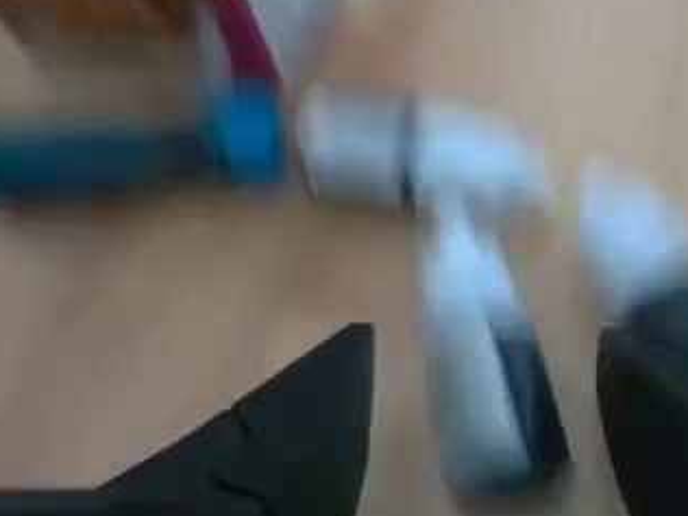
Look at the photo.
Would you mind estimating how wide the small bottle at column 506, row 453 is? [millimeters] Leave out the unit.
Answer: 18
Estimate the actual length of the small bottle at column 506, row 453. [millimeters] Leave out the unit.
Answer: 51
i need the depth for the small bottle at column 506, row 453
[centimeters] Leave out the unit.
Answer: 10.0
